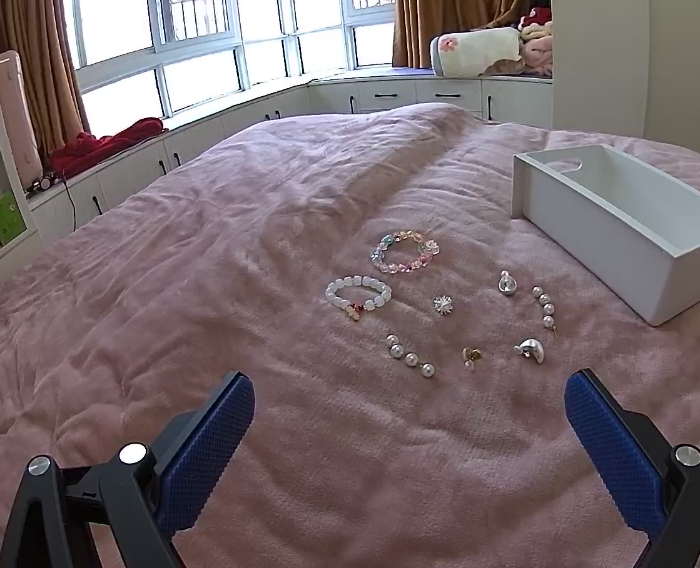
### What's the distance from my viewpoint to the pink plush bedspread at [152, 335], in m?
Around 0.383m.

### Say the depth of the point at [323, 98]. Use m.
Maybe 2.120m.

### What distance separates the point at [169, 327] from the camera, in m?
About 0.385m.

